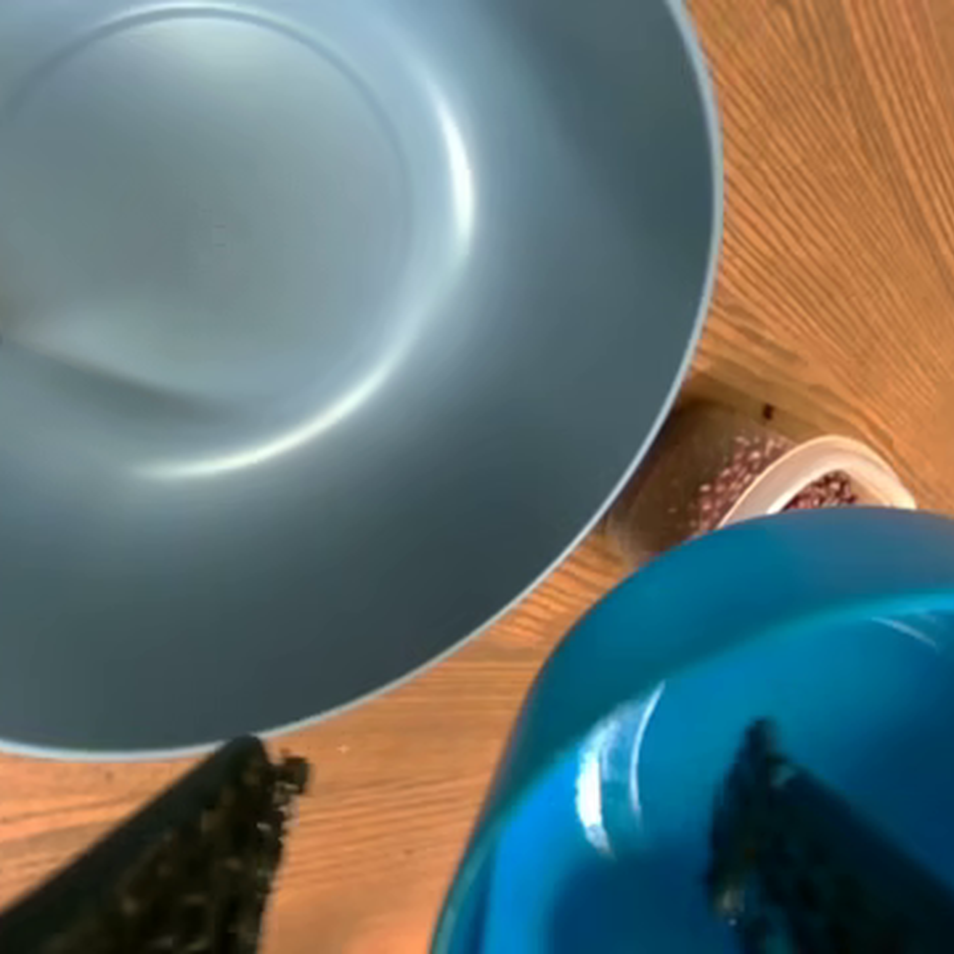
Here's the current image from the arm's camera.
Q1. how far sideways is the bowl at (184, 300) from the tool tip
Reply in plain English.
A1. In the left-right direction, the bowl at (184, 300) is displaced from the claw by 7.0 cm to the left.

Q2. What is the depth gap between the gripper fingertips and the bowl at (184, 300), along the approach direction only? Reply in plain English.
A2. For the fingertips to be even with the bowl at (184, 300), the arm must advance 11.1 cm.

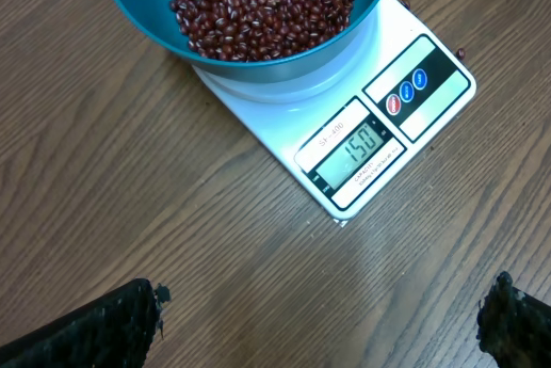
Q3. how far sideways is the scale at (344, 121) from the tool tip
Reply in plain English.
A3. In the left-right direction, the scale is displaced from the claw by 1.4 cm to the right.

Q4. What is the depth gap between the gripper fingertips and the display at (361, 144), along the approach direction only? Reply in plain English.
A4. For the fingertips to be even with the display at (361, 144), the arm must advance 16.8 cm.

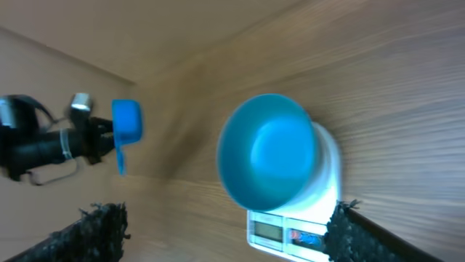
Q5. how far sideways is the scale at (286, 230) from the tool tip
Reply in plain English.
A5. In the left-right direction, the scale is displaced from the claw by 8.7 cm to the right.

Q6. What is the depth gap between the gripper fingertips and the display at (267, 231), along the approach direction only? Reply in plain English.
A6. For the fingertips to be even with the display at (267, 231), the arm must advance 21.4 cm.

